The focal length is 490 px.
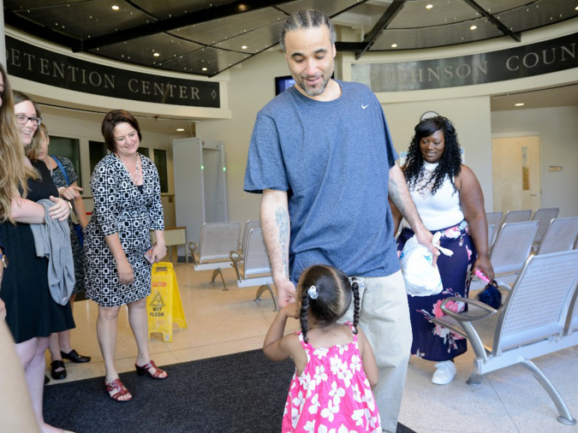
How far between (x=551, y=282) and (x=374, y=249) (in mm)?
1242

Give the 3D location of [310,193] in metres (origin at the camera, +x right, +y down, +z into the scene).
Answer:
(0.07, -0.08, 1.71)

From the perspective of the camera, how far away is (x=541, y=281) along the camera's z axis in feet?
7.84

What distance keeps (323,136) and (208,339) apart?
2835mm

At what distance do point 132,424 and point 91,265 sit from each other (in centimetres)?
91

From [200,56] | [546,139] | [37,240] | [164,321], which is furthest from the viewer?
[546,139]

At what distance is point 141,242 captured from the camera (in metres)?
2.87

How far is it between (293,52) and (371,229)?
66 centimetres

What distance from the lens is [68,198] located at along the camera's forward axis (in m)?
2.74

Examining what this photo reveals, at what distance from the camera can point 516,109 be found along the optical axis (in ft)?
41.0

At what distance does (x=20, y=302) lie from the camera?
2.00 m

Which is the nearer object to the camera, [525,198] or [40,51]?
[40,51]

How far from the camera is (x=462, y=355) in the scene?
3439mm

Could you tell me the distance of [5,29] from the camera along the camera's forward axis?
7.04 metres

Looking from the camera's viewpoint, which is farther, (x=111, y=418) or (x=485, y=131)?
(x=485, y=131)

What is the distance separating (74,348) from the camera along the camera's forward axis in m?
3.89

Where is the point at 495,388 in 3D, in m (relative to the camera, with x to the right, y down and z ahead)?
(1.18, 0.99, 2.85)

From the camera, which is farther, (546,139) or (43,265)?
(546,139)

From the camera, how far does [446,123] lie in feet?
9.99

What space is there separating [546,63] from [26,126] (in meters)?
9.59

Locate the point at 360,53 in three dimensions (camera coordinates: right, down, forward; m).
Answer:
(1.43, -3.25, 9.82)

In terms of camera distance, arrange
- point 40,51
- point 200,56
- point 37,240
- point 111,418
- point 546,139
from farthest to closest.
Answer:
point 546,139 > point 200,56 > point 40,51 > point 111,418 > point 37,240

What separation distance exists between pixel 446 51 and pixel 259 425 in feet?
31.0
